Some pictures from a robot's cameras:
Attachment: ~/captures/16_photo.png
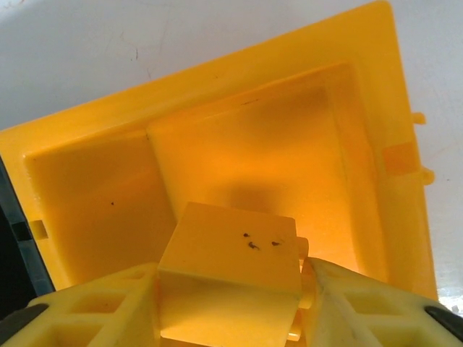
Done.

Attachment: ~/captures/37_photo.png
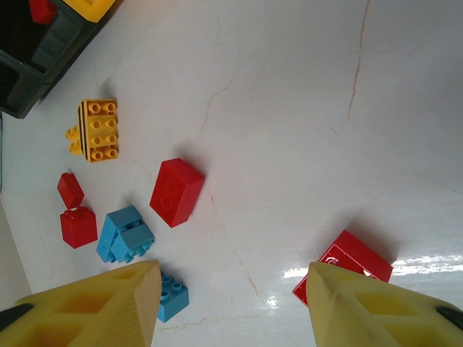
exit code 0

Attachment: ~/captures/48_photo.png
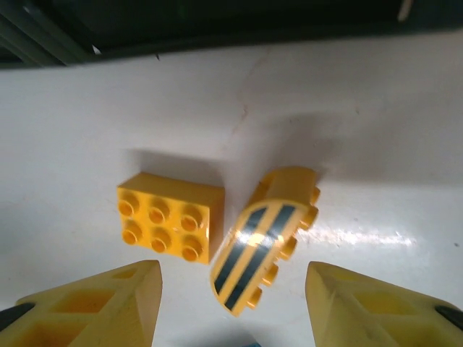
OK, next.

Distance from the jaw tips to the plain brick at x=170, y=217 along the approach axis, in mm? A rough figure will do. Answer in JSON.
{"result_mm": 36}
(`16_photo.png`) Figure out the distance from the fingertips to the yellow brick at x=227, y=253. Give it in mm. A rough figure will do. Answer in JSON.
{"result_mm": 14}
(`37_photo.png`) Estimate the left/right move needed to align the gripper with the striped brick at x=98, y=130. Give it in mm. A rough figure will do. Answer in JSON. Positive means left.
{"left_mm": 135}
